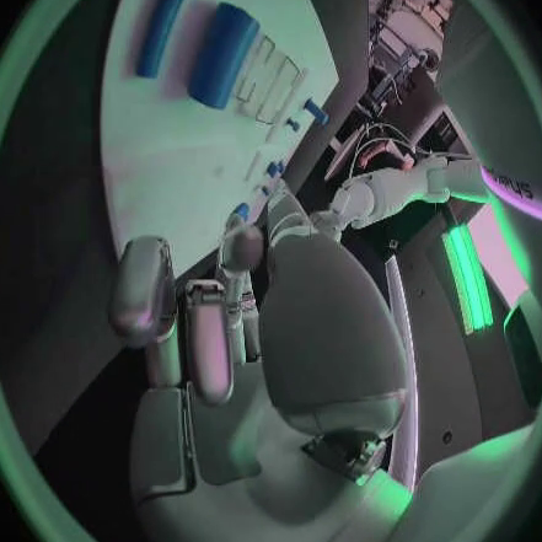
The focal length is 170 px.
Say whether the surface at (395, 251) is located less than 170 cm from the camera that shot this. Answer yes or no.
no
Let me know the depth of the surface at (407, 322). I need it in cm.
about 164.4 cm
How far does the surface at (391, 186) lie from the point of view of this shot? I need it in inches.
about 13.5 in
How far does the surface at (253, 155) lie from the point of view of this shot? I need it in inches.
about 9.4 in
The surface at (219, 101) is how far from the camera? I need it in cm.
about 9.2 cm
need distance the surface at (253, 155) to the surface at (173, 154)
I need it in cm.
about 14.3 cm
